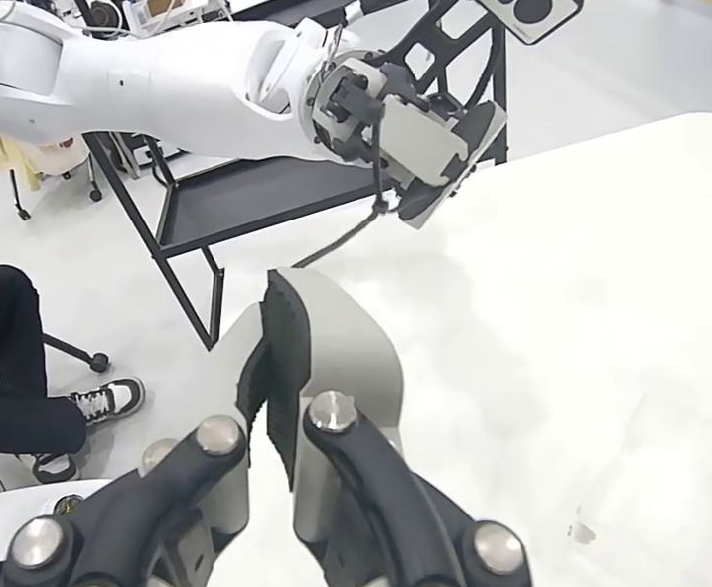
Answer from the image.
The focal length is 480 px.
(1) What's the depth to the surface at [618, 391]?
Solution: 36.2 centimetres.
(2) Based on this photo, what's the distance between the surface at [3, 90] and the surface at [107, 221]?
Solution: Close to 147.9 centimetres.
(3) Distance of the surface at [406, 517] from the lens?
Solution: The surface at [406, 517] sits about 7.1 centimetres away.
